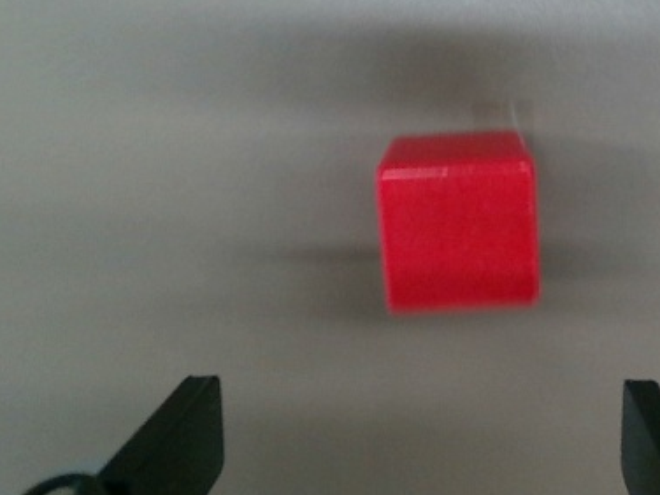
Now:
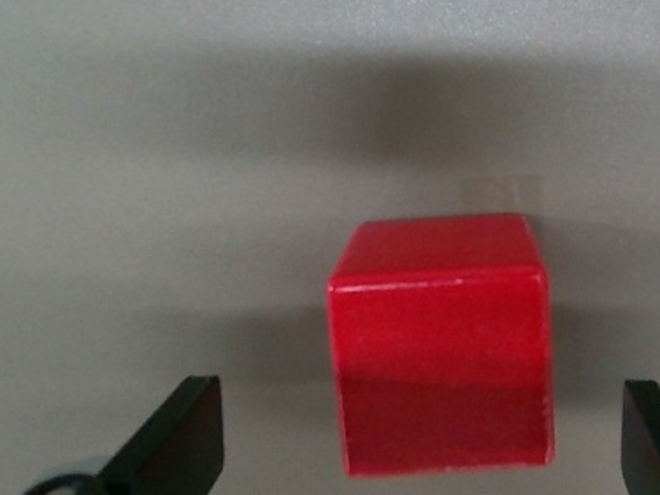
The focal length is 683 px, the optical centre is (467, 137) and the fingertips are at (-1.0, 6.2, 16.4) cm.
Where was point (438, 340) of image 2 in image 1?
[456, 213]
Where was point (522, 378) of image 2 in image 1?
[515, 241]
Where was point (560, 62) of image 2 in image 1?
[548, 13]
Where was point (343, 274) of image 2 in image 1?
[385, 168]
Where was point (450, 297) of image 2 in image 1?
[464, 183]
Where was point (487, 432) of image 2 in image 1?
[490, 279]
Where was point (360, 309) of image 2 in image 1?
[399, 192]
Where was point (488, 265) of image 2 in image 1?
[492, 161]
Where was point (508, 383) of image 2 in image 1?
[505, 245]
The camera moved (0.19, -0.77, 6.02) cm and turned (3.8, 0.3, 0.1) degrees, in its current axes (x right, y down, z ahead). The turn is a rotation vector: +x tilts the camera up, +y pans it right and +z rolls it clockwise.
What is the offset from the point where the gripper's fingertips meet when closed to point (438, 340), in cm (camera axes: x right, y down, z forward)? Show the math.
In image 1: (456, 213)
Lens distortion: small
Without the rotation = (456, 213) rotated by (-3.8, -0.3, -0.1) degrees = (452, 259)
Parallax in y = 259 - 340 = -81 px
Pixels from centre = 259 - 137 = 122 px
Depth = (focal length * move down - pixels from centre * move ahead) / parallax = (683 * (-0.77) - 122 * 6.02) / (-81) = (-525.91 - 734.44) / (-81) = -1260.35 / (-81) = 15.6 cm
Right of the camera = (x - centre x) * depth / focal length = (438 - 467) * 15.6 / 683 = -0.7 cm
Down from the camera = (y - centre y) * depth / focal length = (340 - 137) * 15.6 / 683 = 4.6 cm
From the fingertips = (right, down, depth) - fingertips = (-0.7, 4.6, 15.6) - (-1.0, 6.2, 16.4) = (0.3, -1.6, -0.8) cm
Between the fingers? maybe
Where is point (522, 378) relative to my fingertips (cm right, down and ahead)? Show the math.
In image 1: (515, 241)
Lens distortion: small
Without the rotation = (515, 241) rotated by (-3.8, -0.3, -0.1) degrees = (512, 288)
Parallax in y = 288 - 378 = -90 px
Pixels from centre = 288 - 137 = 151 px
Depth = (focal length * move down - pixels from centre * move ahead) / parallax = (683 * (-0.77) - 151 * 6.02) / (-90) = (-525.91 - 909.02) / (-90) = -1434.93 / (-90) = 15.9 cm
Right of the camera = (x - centre x) * depth / focal length = (522 - 467) * 15.9 / 683 = 1.3 cm
Down from the camera = (y - centre y) * depth / focal length = (378 - 137) * 15.9 / 683 = 5.6 cm
From the fingertips = (right, down, depth) - fingertips = (1.3, 5.6, 15.9) - (-1.0, 6.2, 16.4) = (2.3, -0.6, -0.5) cm
Between the fingers? maybe
